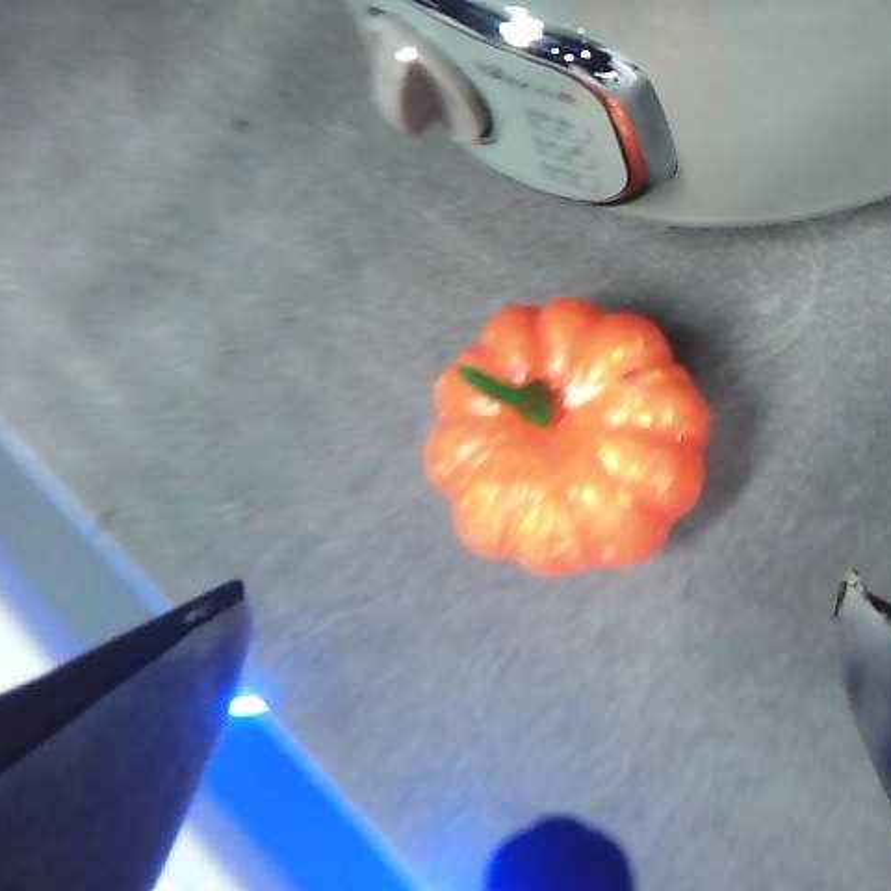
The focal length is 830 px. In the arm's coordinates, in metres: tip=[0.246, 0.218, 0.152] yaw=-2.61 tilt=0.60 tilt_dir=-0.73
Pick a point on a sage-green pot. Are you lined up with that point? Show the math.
Sage-green pot: pixel (865, 95)
Where the gripper would land if lowered straight down: (629, 609)
Error right in the picture ≈ 0.062 m
Error up in the picture ≈ 0.113 m
Picture right, in the arm's axes = (cos(yaw), sin(yaw)) = (cos(-2.61), sin(-2.61)) = (-0.862, -0.507)
Picture up, in the arm's axes = (-sin(yaw), cos(yaw)) = (0.507, -0.862)
Move = error right × picture right + error up × picture up = 0.062 × (-0.862, -0.507) + 0.113 × (0.507, -0.862) = (0.004, -0.129) m
New position = tip + move = (0.246, 0.218) + (0.004, -0.129) = (0.250, 0.089) m
Distance to move = √(0.004² + (-0.129)²) = 0.129 m
Lined up (within 0.02 m)? 0.129 ≥ 0.02, so no
